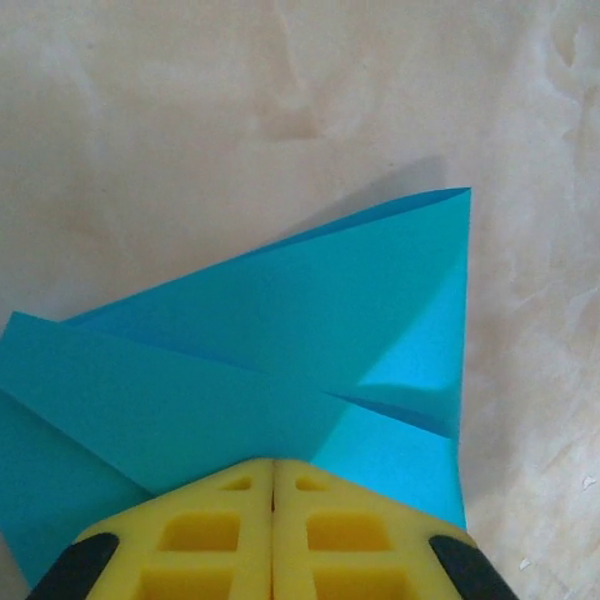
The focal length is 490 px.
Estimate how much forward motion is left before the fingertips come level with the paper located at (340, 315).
0.013 metres.
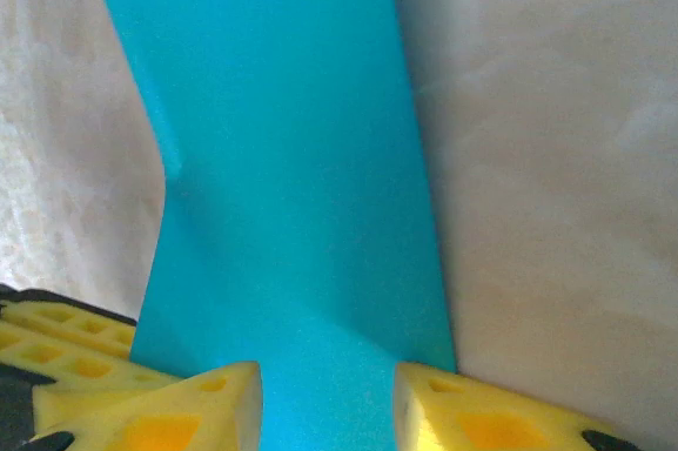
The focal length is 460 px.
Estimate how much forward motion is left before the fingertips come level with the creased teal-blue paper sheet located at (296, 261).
0.020 metres.
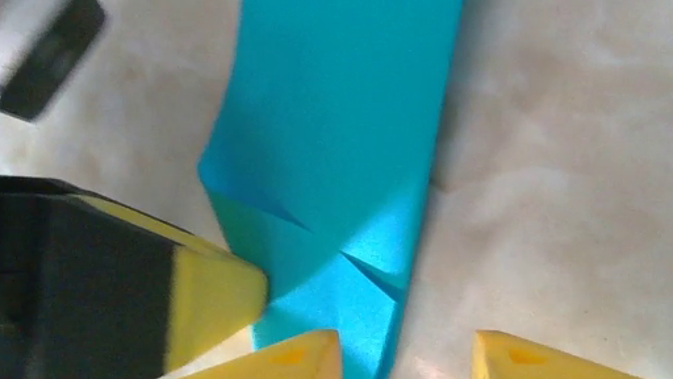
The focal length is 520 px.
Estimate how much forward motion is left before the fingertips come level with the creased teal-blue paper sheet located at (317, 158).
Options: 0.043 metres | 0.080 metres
0.080 metres
